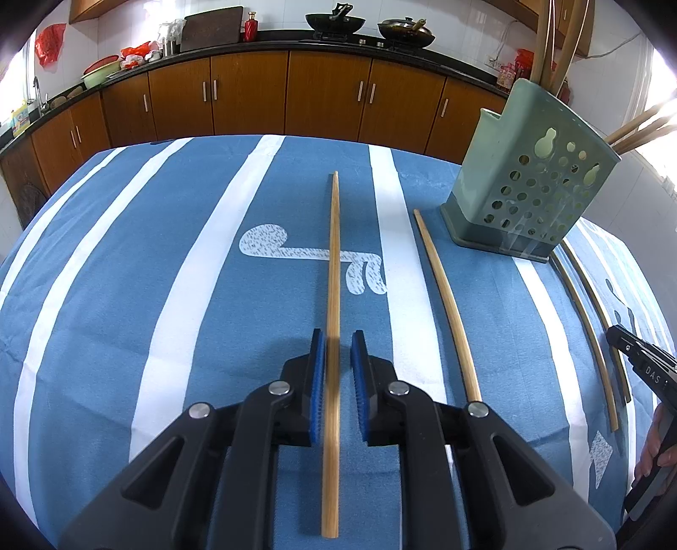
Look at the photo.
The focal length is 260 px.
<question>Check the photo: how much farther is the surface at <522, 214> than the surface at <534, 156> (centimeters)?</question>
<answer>4.2 cm</answer>
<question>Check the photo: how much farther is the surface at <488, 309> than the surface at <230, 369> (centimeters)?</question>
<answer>4.4 cm</answer>
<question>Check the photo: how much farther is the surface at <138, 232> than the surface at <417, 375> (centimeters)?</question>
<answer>3.6 cm</answer>
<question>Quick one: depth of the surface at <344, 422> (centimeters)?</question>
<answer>10.5 cm</answer>
